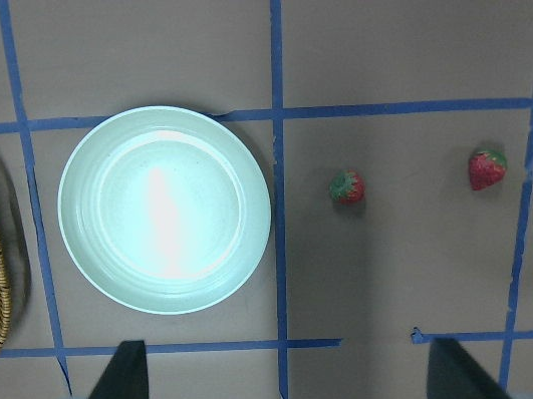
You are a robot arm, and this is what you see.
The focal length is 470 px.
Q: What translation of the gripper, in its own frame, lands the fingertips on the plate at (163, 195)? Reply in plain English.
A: Travel 10.4 cm to the left, 1.8 cm up and 29.7 cm forward.
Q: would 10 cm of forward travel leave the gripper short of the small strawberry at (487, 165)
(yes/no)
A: yes
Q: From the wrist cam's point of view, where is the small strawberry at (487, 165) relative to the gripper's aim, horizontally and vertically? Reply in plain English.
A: Approximately 19.3 cm to the right and 4.8 cm up.
